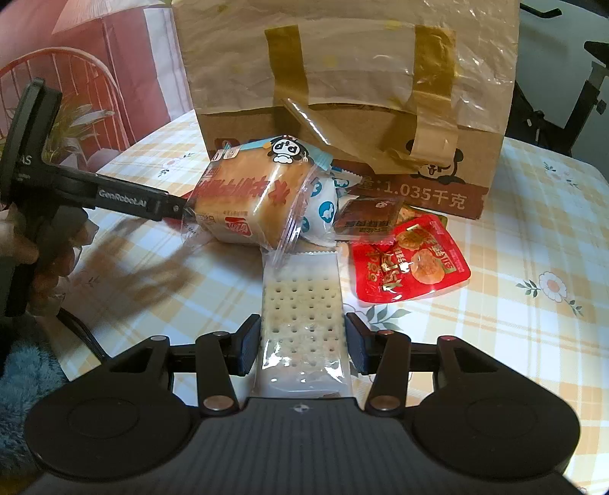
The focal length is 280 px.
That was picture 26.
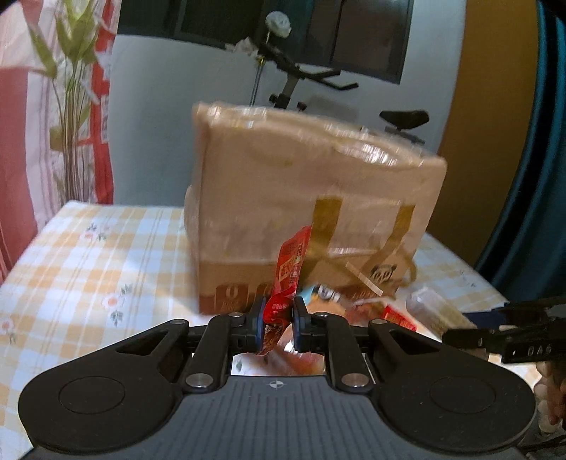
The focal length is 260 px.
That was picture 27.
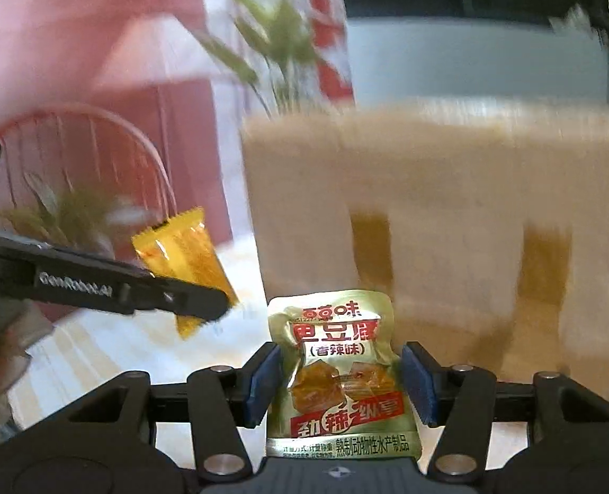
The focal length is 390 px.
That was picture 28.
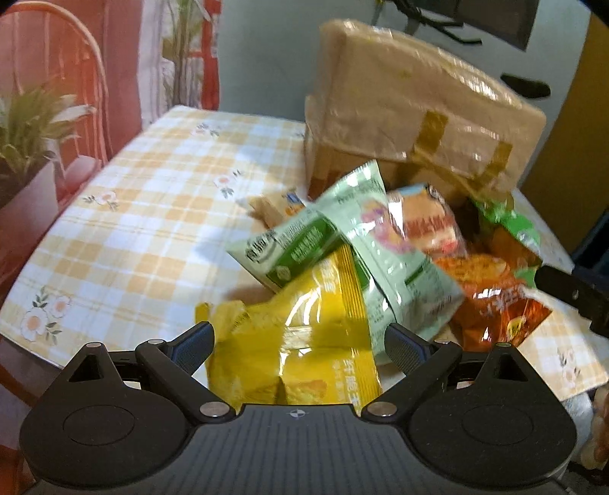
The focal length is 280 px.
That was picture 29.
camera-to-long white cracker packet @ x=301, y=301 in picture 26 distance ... 144 mm
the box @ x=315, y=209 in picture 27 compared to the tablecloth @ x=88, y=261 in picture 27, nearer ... The box
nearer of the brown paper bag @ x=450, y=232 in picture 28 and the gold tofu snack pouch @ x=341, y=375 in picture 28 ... The gold tofu snack pouch
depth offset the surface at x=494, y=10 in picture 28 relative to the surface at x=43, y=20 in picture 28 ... 783 mm
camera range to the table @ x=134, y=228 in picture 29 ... 282 mm
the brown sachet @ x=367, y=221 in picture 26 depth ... 206 mm
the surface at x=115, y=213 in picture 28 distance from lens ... 584 mm
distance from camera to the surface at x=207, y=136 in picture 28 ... 679 mm
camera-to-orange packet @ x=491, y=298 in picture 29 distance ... 220 mm
